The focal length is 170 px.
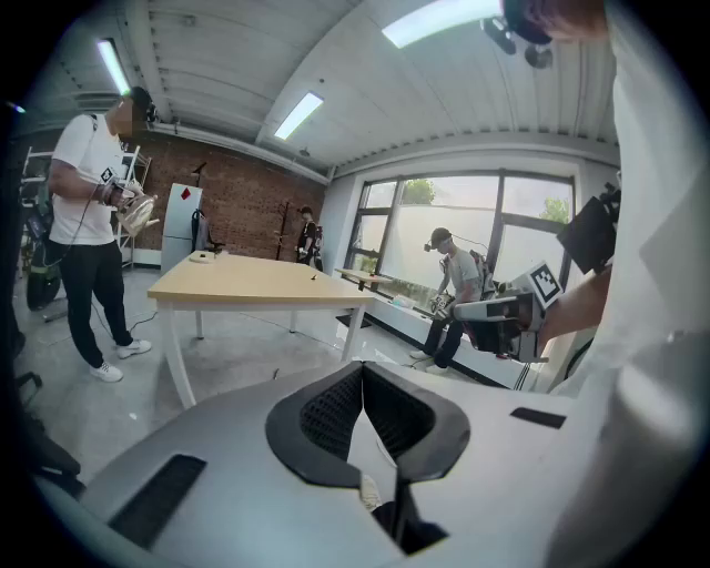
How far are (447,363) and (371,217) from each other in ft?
9.479

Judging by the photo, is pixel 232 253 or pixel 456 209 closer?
pixel 456 209

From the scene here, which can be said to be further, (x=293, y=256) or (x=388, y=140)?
(x=293, y=256)

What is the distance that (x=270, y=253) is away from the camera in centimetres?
356.0

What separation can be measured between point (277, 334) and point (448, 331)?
1.771 meters

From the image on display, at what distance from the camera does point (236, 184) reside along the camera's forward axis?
261.8cm

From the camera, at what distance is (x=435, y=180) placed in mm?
2335

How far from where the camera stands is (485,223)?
1.816 m

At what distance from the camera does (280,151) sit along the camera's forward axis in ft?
9.377

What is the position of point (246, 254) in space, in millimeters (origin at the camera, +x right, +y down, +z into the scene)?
(-2410, -632, 3237)

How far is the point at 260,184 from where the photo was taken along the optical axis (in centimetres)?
292.7

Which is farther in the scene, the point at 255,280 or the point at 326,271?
the point at 326,271

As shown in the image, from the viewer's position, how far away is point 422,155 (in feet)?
6.924

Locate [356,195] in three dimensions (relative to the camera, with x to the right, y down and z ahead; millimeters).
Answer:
(-23, -1893, 3367)

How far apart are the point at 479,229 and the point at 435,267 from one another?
81.2cm

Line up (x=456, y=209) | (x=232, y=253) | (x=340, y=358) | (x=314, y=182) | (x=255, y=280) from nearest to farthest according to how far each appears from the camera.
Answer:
(x=255, y=280)
(x=340, y=358)
(x=456, y=209)
(x=232, y=253)
(x=314, y=182)

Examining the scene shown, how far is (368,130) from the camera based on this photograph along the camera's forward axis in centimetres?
202.9

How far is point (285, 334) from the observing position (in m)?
1.641

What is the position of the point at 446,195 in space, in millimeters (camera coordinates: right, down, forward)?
(1351, -1339, 2211)

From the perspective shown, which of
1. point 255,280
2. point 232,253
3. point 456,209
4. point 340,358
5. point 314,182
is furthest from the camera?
point 314,182

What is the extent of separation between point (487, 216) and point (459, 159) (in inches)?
34.13

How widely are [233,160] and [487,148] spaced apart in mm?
4220

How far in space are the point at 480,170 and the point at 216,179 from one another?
4.468 metres
